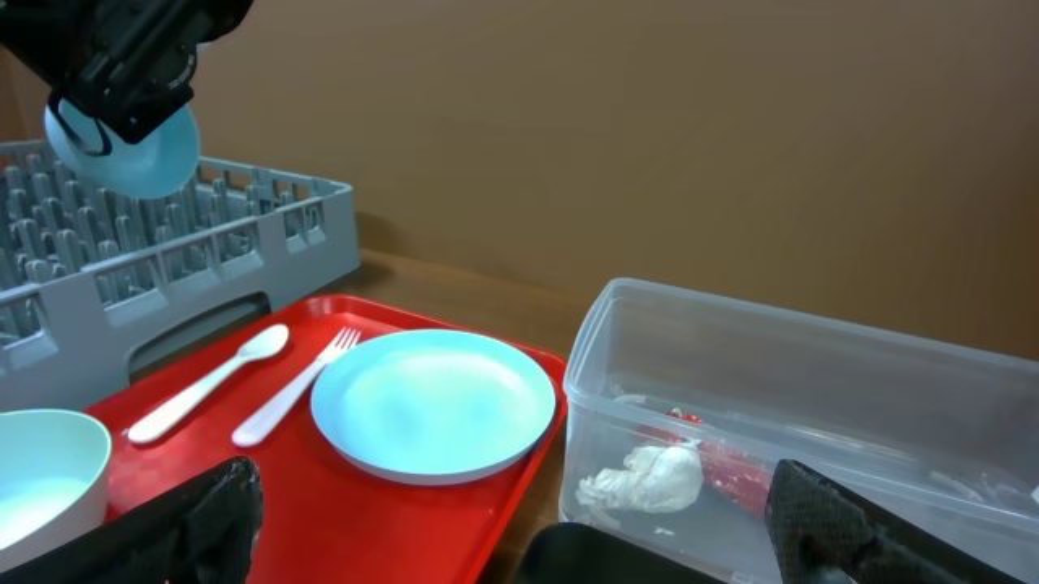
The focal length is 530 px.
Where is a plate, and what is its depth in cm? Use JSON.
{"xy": [434, 399], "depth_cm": 42.2}
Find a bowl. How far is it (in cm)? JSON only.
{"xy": [56, 440], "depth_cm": 30.3}
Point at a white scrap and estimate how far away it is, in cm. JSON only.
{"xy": [655, 487], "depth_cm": 28.0}
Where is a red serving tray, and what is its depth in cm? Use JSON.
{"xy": [359, 528], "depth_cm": 30.8}
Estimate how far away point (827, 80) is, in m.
0.477
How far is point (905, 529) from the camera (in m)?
0.067
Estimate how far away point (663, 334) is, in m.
0.427
